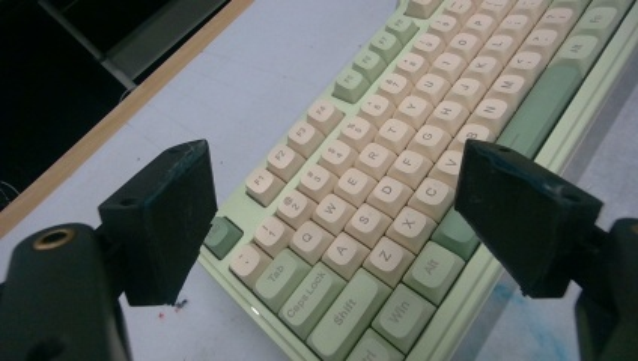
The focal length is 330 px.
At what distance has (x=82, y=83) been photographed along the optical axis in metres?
1.362

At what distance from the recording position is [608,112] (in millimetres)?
176

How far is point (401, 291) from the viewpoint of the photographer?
0.451 ft

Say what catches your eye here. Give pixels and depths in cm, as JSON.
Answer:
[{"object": "keyboard", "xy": [391, 187], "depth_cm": 16.4}]

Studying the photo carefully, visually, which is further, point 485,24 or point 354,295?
point 485,24

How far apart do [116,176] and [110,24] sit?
4.520 ft

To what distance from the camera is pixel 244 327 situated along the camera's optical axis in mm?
184

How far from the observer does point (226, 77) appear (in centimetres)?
33.7

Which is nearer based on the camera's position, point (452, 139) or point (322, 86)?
point (452, 139)

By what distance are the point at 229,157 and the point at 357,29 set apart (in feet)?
0.545

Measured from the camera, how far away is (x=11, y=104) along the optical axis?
126.8cm

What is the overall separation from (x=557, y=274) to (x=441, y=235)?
73 millimetres

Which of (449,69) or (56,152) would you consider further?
(56,152)

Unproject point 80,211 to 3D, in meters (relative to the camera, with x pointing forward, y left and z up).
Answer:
(0.301, 0.222, -0.028)

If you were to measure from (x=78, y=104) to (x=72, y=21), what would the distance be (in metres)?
0.333

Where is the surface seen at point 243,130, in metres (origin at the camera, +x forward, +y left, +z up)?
(0.281, 0.066, 0.044)

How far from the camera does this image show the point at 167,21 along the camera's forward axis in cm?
147.1

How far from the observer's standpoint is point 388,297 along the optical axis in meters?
0.143
